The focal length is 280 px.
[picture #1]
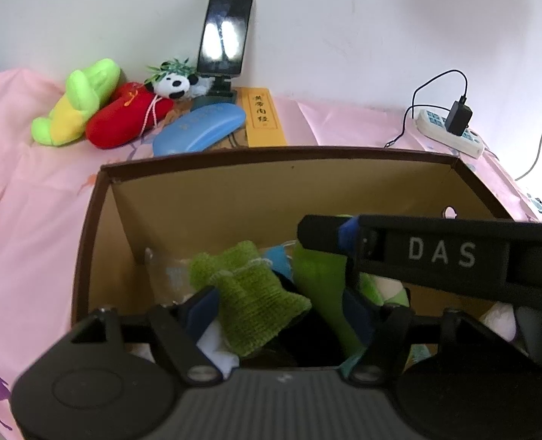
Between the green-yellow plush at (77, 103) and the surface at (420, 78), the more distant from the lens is the surface at (420, 78).
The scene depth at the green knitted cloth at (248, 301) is 155 mm.
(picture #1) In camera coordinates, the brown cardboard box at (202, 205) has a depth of 202 mm.
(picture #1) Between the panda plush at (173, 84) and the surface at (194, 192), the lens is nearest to the surface at (194, 192).
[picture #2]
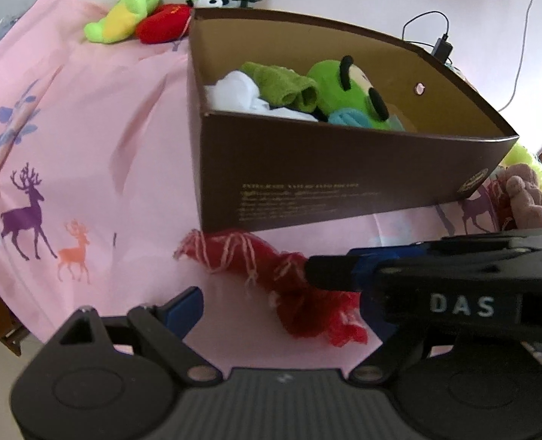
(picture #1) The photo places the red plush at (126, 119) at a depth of 344 mm.
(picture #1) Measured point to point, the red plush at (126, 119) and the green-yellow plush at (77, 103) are 82 mm apart.
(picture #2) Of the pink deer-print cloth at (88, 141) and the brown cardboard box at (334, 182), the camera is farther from the pink deer-print cloth.
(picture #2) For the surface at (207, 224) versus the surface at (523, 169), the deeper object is the surface at (523, 169).
